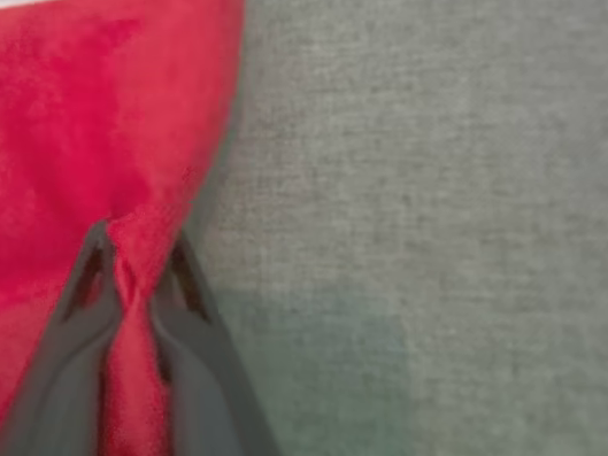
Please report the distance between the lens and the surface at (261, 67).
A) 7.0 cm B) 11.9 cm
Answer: B
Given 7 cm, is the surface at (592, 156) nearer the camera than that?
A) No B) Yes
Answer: A
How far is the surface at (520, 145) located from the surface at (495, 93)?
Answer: 1.1 cm
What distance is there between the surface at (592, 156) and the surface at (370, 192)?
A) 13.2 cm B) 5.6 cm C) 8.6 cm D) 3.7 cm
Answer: D
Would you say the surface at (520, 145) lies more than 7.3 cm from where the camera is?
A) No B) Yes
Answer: B
